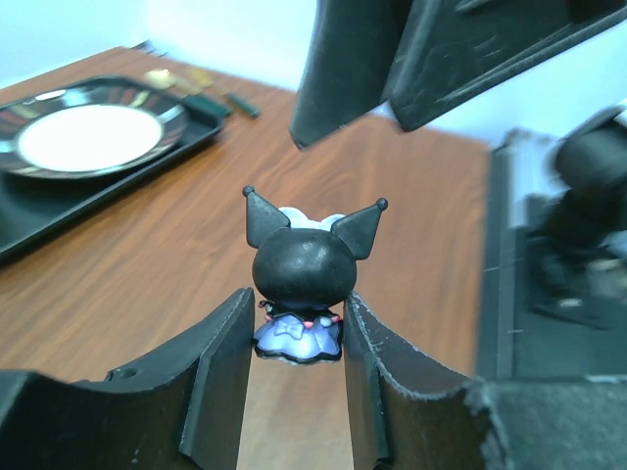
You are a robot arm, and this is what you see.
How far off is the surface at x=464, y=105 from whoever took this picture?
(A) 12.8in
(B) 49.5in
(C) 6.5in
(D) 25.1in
(D) 25.1in

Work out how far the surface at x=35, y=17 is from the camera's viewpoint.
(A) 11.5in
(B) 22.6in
(B) 22.6in

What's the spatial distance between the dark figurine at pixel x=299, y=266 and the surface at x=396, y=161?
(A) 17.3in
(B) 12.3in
(A) 17.3in

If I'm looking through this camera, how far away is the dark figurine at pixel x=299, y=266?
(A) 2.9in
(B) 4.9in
(B) 4.9in

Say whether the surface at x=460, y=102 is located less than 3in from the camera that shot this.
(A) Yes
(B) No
(B) No

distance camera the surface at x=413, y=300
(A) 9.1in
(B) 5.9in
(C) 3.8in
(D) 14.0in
(D) 14.0in

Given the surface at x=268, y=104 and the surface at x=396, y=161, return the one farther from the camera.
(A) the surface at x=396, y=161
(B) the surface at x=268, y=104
(B) the surface at x=268, y=104

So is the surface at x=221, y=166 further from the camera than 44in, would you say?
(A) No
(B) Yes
(A) No

